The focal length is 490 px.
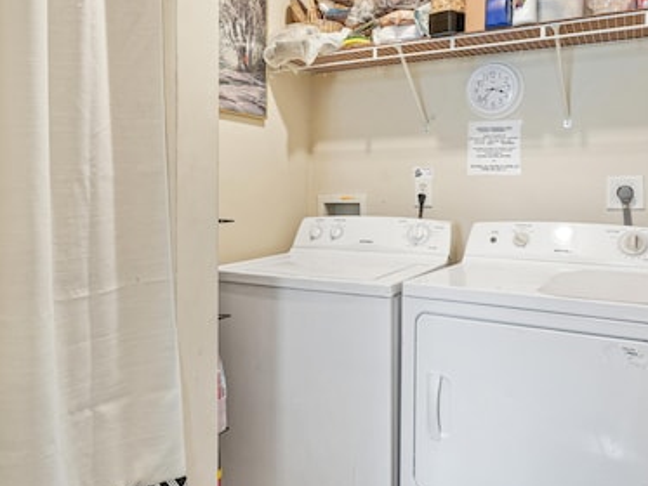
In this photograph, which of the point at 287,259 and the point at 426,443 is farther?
the point at 287,259

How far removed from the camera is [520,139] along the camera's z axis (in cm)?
198

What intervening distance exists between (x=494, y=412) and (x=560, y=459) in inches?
7.5

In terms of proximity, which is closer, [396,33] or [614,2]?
[614,2]

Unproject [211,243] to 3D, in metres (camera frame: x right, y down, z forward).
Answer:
(-0.23, 0.00, 1.03)

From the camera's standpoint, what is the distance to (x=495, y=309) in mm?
1347

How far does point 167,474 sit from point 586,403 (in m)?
0.99

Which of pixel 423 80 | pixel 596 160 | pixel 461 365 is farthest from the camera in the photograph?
pixel 423 80

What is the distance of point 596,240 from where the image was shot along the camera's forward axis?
1.70 m

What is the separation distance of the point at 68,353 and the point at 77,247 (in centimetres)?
16

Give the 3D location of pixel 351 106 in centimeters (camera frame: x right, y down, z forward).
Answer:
(14, -68, 238)

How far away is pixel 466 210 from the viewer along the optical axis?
6.93 ft

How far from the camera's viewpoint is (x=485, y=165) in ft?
6.75

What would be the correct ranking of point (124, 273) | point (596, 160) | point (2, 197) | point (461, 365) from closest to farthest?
1. point (2, 197)
2. point (124, 273)
3. point (461, 365)
4. point (596, 160)

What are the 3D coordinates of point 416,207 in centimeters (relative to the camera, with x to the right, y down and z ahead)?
(43, -17, 222)

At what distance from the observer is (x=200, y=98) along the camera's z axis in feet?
3.15

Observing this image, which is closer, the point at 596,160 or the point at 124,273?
the point at 124,273

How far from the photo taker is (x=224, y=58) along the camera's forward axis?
6.50 ft

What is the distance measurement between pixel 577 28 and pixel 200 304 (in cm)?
158

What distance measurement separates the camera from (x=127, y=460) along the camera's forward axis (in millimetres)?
872

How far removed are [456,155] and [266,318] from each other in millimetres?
1090

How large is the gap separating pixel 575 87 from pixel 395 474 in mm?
1575

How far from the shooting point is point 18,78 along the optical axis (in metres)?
0.67
